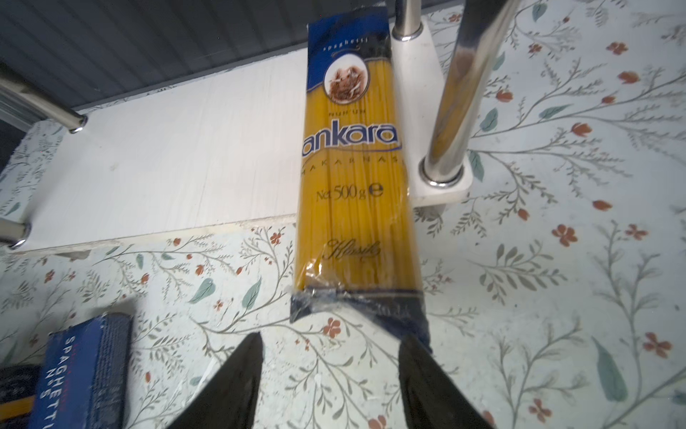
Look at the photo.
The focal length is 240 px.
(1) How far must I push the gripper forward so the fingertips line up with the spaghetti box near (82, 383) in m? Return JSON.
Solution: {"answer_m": 0.069}
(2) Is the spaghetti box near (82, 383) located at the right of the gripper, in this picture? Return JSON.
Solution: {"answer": false}
